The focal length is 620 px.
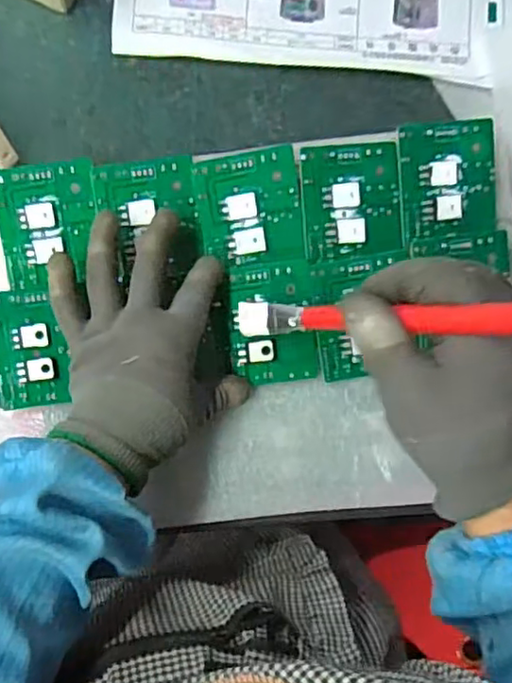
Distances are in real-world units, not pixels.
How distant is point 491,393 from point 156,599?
0.775ft

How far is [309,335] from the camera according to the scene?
456 mm

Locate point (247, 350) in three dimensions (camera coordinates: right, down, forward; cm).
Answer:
(-0.7, 0.8, 45.1)

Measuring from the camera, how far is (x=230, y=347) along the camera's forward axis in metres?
0.45

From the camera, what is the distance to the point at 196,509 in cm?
41.5

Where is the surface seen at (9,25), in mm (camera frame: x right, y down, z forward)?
(-201, -251, 535)

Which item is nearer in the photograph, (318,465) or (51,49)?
(318,465)

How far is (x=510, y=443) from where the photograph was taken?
0.31 meters

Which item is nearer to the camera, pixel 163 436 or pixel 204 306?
pixel 163 436

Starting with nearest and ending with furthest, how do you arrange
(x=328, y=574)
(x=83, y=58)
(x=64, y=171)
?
(x=328, y=574) → (x=64, y=171) → (x=83, y=58)

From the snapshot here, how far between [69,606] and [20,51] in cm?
44.7

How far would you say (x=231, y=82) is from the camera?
0.55 metres

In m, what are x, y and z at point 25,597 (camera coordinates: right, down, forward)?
(-0.115, 0.128, 0.285)

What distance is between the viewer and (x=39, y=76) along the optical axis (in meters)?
0.53

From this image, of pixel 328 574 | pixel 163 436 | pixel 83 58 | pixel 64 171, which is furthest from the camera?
pixel 83 58

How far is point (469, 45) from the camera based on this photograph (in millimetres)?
566

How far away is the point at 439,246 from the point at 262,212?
0.424 feet

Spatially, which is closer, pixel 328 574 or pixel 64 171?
pixel 328 574

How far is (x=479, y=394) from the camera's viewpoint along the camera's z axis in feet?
1.01

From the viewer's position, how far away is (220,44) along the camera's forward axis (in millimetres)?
544

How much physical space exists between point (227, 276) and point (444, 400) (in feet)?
0.64

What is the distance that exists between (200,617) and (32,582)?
0.11 meters

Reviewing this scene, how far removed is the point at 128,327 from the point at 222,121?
9.29 inches
